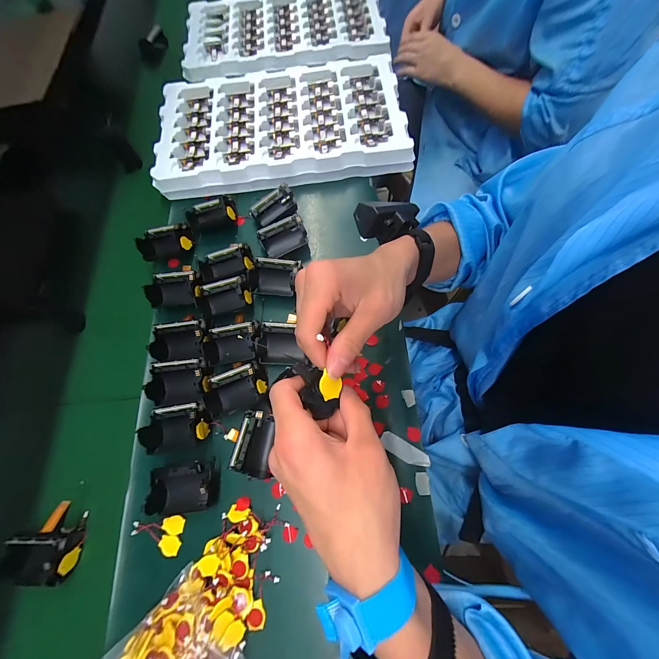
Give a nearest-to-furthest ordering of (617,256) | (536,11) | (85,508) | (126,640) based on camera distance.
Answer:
1. (617,256)
2. (126,640)
3. (85,508)
4. (536,11)

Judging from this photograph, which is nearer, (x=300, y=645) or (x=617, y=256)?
(x=617, y=256)

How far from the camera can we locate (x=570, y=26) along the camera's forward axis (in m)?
0.400

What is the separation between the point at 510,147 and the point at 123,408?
0.897m

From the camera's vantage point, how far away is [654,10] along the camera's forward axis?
14.27 inches

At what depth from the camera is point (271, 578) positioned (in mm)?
307

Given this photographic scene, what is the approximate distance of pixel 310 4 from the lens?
632 mm

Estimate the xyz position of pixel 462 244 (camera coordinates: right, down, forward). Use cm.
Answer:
(14.7, -9.3, 31.4)

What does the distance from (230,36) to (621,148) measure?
2.637 feet

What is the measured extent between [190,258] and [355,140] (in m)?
0.327

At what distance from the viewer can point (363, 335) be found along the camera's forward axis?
21.4 cm

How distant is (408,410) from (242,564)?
0.251 m

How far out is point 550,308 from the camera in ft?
0.717

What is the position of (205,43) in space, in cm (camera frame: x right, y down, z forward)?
(-28.0, -64.6, 64.1)

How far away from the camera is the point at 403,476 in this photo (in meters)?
0.334

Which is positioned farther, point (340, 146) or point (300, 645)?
point (340, 146)

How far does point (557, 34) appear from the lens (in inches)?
16.38

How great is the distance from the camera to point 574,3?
386mm

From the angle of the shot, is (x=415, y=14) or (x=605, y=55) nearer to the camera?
(x=605, y=55)

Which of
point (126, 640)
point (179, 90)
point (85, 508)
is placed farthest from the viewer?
point (179, 90)

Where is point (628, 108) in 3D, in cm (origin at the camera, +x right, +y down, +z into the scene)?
(21.2, -15.7, 20.1)

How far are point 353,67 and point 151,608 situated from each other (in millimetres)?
832

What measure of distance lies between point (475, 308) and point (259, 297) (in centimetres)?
29.2
